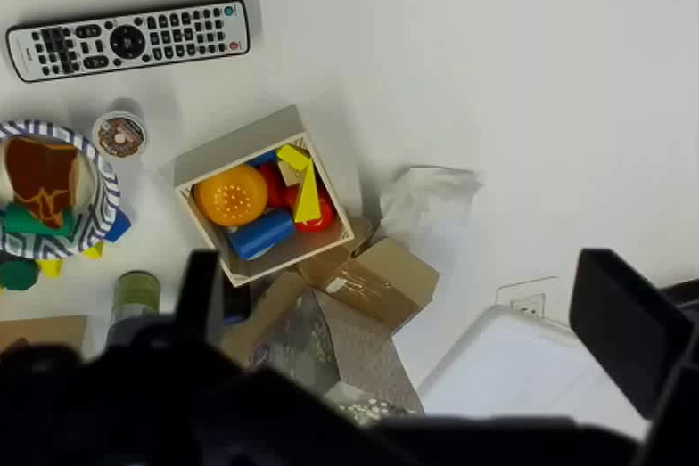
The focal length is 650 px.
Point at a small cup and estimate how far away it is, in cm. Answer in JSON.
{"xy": [119, 134], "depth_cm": 58.4}
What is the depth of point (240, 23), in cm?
57.2
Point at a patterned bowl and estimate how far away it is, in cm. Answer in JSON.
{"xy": [102, 171], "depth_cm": 60.1}
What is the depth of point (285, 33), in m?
0.595
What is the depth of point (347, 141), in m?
0.659
